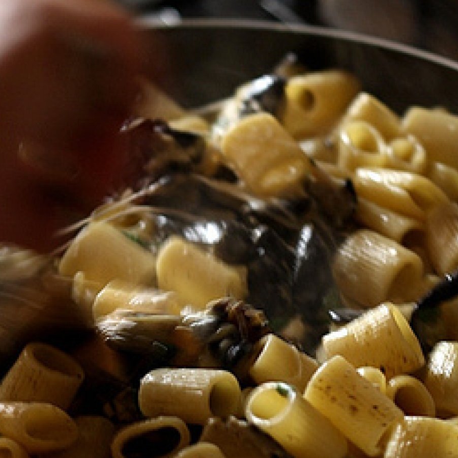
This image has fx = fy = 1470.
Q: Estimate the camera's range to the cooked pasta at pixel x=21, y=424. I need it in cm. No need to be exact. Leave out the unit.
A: 35
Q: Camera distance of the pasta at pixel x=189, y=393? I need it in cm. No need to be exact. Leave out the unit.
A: 36
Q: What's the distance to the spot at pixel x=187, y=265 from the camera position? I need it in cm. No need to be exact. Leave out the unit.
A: 40
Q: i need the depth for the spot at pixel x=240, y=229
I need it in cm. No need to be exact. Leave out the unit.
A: 41
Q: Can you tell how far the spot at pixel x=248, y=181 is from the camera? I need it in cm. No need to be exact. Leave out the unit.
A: 43
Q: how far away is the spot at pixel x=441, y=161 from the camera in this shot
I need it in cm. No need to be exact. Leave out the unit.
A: 46
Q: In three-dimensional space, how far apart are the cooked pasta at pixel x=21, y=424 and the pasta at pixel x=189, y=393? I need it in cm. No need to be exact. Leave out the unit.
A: 4
